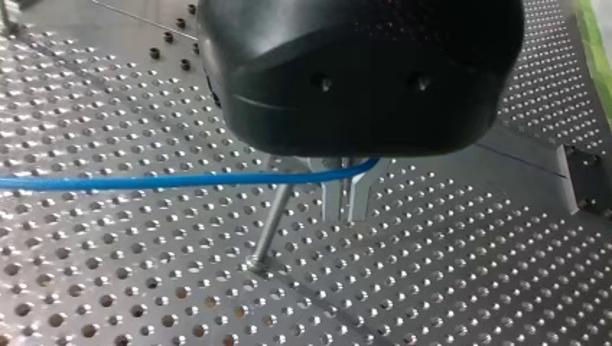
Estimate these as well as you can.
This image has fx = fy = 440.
How far away from the viewer does the thin post seen at x=270, y=224 sit? (Unit: mm) Leave out the unit.
276
For this image, determine the depth of point x=576, y=52. (Unit: mm) Leave out the unit.
680
need distance the thin post seen at x=270, y=224 to point x=23, y=95
(Unit: mm) Leave out the unit.
239
What is the range offset of point x=451, y=221 behind point x=31, y=300? (Unit: mm) Leave out the unit.
131
Next, the distance between point x=576, y=52 and point x=189, y=137. (Unit: mm) Leave out the unit.
620
Can you measure point x=49, y=134 to point x=31, y=300? (Unit: mm) Leave out the unit.
136
From where the camera is, is point x=23, y=95 the more distant one compared to point x=360, y=330?
yes
